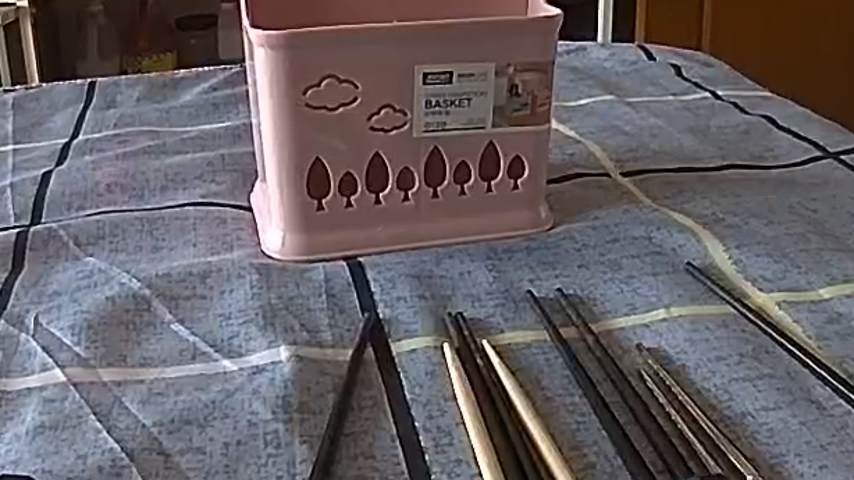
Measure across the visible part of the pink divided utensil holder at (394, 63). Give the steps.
Real size ≈ 14.0 cm
Opposite edges: (252, 103), (550, 86)
Size in the image = √((550 - 252)² + (103 - 86)²) = 298 px
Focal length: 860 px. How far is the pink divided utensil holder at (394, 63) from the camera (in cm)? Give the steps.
Depth = focal length × real size / size in the image = 860 × 14.0 / 298 = 40.4 cm
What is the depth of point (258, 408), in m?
0.29
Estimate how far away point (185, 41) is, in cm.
166.9
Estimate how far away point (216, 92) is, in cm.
66.0
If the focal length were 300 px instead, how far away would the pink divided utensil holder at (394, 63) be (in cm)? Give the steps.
Depth = focal length × real size / size in the image = 300 × 14.0 / 298 = 14.1 cm
